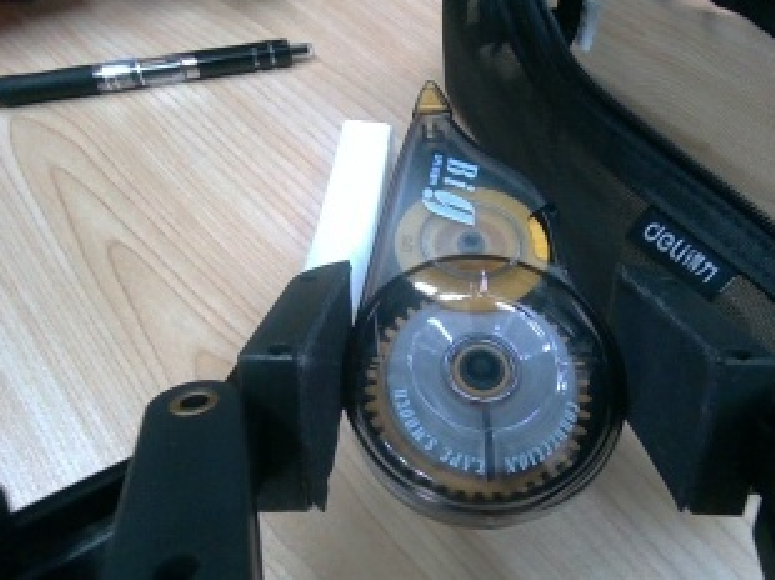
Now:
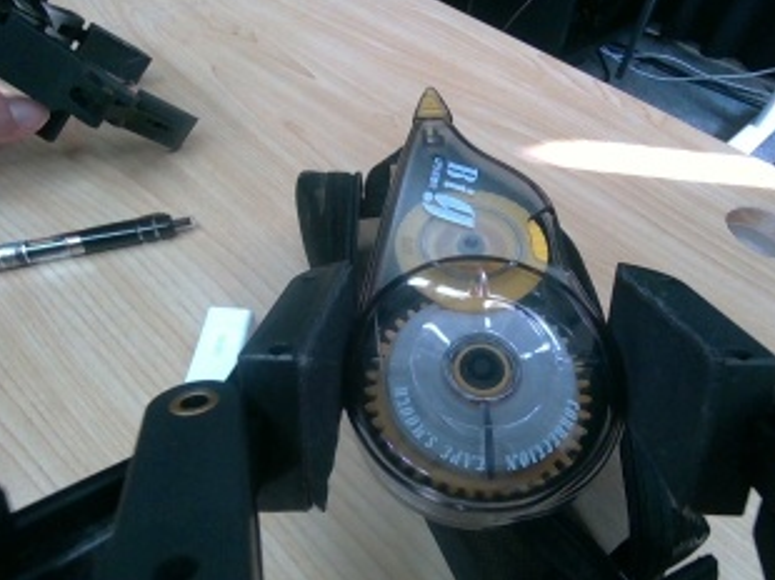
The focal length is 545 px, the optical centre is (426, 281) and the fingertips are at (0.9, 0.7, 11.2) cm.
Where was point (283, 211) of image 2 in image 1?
[405, 45]
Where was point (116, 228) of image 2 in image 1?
[231, 51]
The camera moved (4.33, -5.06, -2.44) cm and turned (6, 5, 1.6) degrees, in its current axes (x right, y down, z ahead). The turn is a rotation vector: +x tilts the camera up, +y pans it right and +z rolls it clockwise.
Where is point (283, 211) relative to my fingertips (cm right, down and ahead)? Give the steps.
In image 1: (405, 45)
Lens distortion: small
Without the rotation = (405, 45) rotated by (-6, -5, -1.6) degrees = (353, 110)
Shift in y = 110 − 211 = -101 px
Pixels from centre = 110 − 281 = -171 px
Depth = (focal length × move down − pixels from centre × move ahead) / shift = (545 × (-5.06) − (-171) × (-2.44)) / (-101) = (-2757.7 − 417.24) / (-101) = -3174.94 / (-101) = 31.4 cm
Right of the camera = (x − centre x) × depth / focal length = (283 − 426) × 31.4 / 545 = -8.2 cm
Down from the camera = (y − centre y) × depth / focal length = (211 − 281) × 31.4 / 545 = -4.0 cm
Offset = (right, down, depth) − fingertips = (-8.2, -4.0, 31.4) − (0.9, 0.7, 11.2) = (-9.1, -4.7, 20.2) cm
Between the fingers? no
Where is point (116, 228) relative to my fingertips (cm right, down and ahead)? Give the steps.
In image 1: (231, 51)
Lens distortion: small
Without the rotation = (231, 51) rotated by (-6, -5, -1.6) degrees = (178, 115)
Shift in y = 115 − 228 = -113 px
Pixels from centre = 115 − 281 = -166 px
Depth = (focal length × move down − pixels from centre × move ahead) / shift = (545 × (-5.06) − (-166) × (-2.44)) / (-113) = (-2757.7 − 405.04) / (-113) = -3162.74 / (-113) = 28.0 cm
Right of the camera ≈ -16.1 cm
Down from the camera ≈ -2.7 cm
Offset = (right, down, depth) − fingertips = (-16.1, -2.7, 28.0) − (0.9, 0.7, 11.2) = (-17.0, -3.4, 16.8) cm
Between the fingers? no
